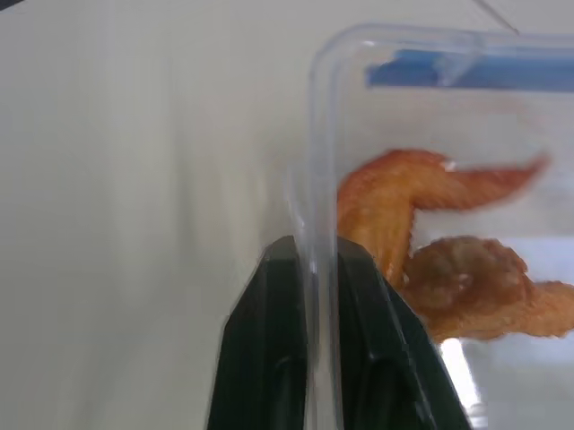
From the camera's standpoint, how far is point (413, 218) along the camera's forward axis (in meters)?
0.12

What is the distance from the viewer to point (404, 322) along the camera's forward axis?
6.6 centimetres

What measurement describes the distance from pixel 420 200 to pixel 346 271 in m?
0.06

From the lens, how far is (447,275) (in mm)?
114

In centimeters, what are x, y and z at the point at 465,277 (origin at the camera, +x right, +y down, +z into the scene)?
(5.7, 2.0, 11.3)

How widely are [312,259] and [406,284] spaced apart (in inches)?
1.75

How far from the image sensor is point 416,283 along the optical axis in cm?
11.7

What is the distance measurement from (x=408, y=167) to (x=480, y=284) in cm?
4.4

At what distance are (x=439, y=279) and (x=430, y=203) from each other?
0.03m

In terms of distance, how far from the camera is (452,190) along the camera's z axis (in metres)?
0.13

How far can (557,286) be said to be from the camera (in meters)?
0.13

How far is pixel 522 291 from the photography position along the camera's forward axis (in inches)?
4.46

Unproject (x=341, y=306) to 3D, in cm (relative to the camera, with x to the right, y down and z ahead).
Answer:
(1.1, 1.8, 7.0)

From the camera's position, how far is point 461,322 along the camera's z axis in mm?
112

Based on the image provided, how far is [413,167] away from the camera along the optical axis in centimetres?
12.0

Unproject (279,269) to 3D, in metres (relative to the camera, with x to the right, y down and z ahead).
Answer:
(-0.002, 0.011, 0.074)
